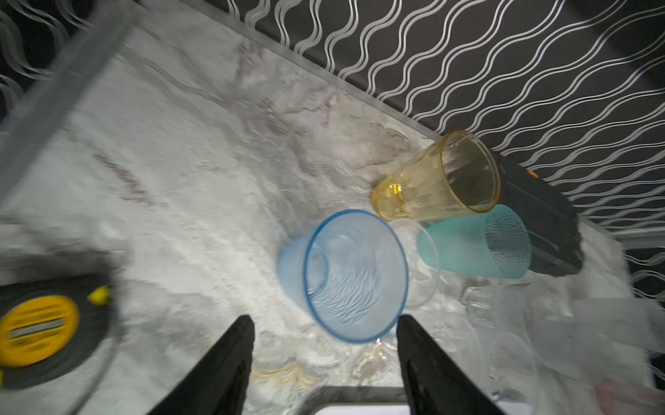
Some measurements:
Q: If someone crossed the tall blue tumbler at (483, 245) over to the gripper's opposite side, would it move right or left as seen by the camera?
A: Left
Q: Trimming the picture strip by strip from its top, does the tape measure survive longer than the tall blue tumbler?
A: Yes
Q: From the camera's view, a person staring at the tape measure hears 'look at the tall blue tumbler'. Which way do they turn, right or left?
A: Right
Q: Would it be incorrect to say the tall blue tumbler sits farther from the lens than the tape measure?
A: No
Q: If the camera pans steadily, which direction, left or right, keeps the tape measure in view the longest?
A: Left
